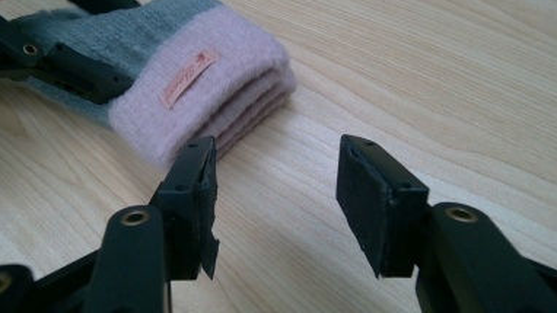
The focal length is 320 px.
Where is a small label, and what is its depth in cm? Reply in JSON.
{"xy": [206, 57], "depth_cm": 14.2}
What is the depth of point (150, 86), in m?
0.14
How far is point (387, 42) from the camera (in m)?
0.19
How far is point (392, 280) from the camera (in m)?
0.13
